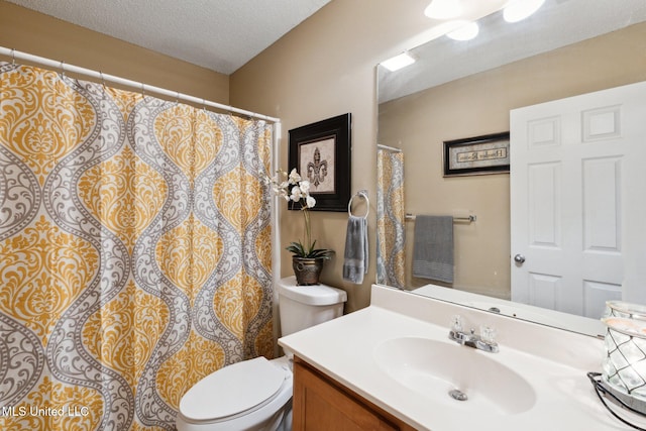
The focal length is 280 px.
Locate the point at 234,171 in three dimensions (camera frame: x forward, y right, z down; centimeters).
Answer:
(166, -53, -27)

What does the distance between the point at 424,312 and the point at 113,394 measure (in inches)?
58.6

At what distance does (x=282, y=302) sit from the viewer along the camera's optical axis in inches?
62.1

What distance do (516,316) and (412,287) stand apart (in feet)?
1.23

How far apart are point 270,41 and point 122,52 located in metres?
1.04

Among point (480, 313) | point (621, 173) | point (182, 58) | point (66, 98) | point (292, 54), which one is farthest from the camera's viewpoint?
point (182, 58)

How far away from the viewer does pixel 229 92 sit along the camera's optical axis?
2.47 meters

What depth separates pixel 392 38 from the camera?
126 cm

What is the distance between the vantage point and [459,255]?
1.07 m

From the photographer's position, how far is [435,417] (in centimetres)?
60

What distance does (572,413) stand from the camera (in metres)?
0.61

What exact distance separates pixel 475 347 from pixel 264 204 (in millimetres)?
1373

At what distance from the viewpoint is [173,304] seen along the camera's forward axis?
1453mm

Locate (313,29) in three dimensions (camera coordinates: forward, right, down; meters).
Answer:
(1.63, -0.06, -1.09)

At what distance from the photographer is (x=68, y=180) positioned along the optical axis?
120 centimetres

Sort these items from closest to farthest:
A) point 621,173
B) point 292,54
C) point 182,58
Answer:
point 621,173
point 292,54
point 182,58

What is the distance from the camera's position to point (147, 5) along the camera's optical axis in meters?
1.59

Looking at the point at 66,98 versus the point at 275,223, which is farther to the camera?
the point at 275,223

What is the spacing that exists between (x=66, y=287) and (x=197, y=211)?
0.63 meters

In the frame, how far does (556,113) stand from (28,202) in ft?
6.43

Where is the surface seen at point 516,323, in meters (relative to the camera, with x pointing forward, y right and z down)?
(0.91, 0.63, 0.35)

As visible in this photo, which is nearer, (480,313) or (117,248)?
(480,313)

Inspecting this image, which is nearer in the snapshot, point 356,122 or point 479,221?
point 479,221
